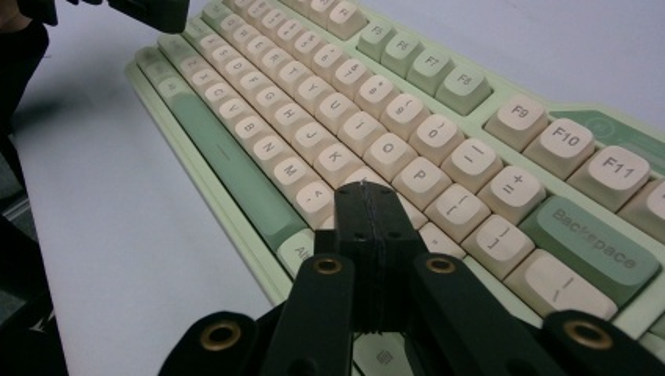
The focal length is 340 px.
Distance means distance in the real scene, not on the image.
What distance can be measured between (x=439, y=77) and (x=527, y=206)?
7.0cm

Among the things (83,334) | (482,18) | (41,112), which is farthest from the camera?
(41,112)

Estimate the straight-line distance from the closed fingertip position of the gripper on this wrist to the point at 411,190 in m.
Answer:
0.034

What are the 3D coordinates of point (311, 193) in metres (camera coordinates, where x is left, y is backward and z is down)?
(0.009, -0.146, 0.002)

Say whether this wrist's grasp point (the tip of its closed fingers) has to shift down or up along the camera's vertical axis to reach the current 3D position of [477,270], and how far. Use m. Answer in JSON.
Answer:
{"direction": "down", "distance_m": 0.022}

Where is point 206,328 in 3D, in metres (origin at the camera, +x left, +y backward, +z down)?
(0.021, -0.056, 0.023)

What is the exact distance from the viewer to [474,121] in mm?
149

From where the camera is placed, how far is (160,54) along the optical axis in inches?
9.10

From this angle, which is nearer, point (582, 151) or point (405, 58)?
point (582, 151)

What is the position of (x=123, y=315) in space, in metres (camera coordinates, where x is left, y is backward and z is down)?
(0.102, -0.165, 0.062)

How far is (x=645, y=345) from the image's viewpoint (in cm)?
9.9

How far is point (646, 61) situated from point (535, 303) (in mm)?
164

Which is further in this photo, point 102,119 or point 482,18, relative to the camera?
point 102,119

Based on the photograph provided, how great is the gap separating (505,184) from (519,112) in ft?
0.107

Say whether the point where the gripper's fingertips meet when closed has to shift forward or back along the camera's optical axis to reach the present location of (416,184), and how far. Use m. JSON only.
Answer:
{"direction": "forward", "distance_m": 0.024}

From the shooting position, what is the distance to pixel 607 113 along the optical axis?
0.138 meters

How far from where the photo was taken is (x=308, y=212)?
0.141 meters

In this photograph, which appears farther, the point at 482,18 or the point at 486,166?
the point at 482,18

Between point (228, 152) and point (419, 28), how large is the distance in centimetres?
15.7

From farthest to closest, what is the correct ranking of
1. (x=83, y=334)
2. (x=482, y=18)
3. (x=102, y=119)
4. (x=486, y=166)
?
1. (x=102, y=119)
2. (x=482, y=18)
3. (x=83, y=334)
4. (x=486, y=166)

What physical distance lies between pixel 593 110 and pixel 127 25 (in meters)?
0.366

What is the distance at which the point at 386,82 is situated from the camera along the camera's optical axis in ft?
0.531

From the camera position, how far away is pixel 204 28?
0.230 m

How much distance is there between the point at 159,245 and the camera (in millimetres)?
182

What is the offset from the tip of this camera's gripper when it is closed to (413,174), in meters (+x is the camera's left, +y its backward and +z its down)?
(-0.024, -0.026, -0.012)

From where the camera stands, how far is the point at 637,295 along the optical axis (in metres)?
0.106

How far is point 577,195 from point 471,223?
0.131 feet
